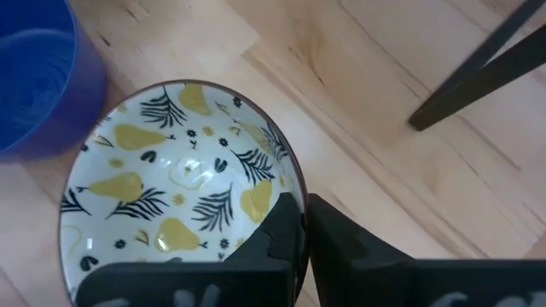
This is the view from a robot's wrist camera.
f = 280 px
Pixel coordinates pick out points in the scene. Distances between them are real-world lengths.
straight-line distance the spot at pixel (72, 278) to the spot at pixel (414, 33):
0.237 meters.
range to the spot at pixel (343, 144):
0.176 meters.
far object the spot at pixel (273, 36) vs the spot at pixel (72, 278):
The spot at pixel (273, 36).
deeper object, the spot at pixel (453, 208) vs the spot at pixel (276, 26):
The spot at pixel (276, 26).
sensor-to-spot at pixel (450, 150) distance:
0.173 meters.
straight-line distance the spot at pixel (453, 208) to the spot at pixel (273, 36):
0.160 meters.
